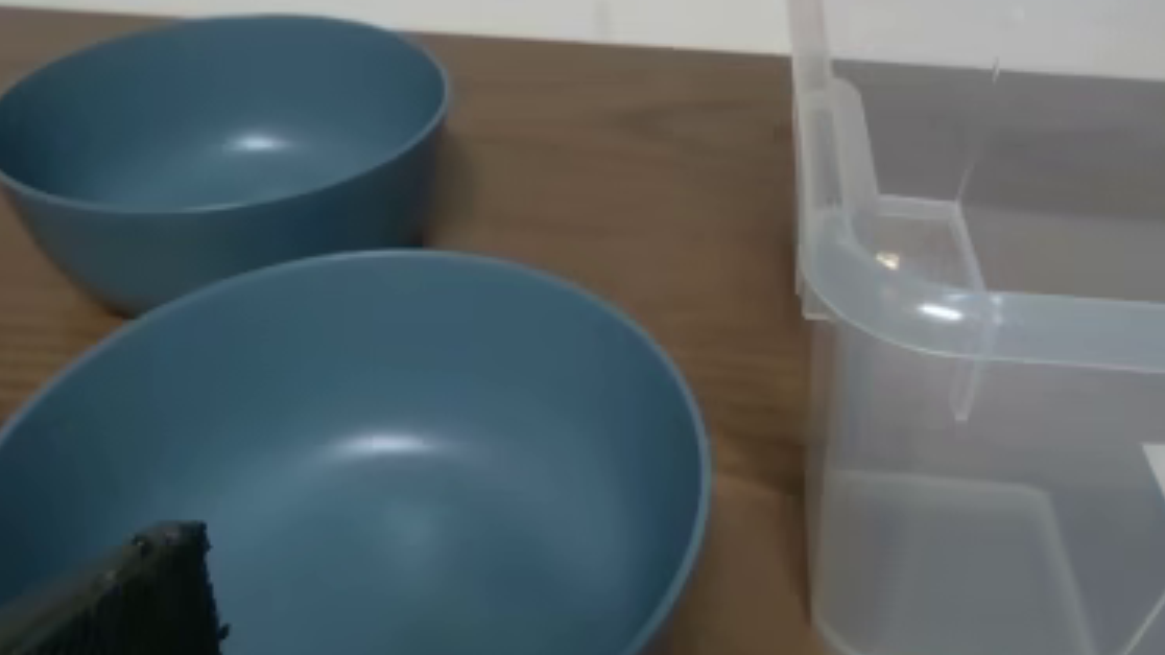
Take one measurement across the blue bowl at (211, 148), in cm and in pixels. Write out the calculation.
Real span ~ 15.6 cm
Edges: (13, 204), (446, 92)
Apparent span = sqrt((446 - 13)**2 + (204 - 92)**2) = 447 px
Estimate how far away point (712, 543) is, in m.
0.30
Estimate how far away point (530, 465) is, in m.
0.31
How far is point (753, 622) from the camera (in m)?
0.28
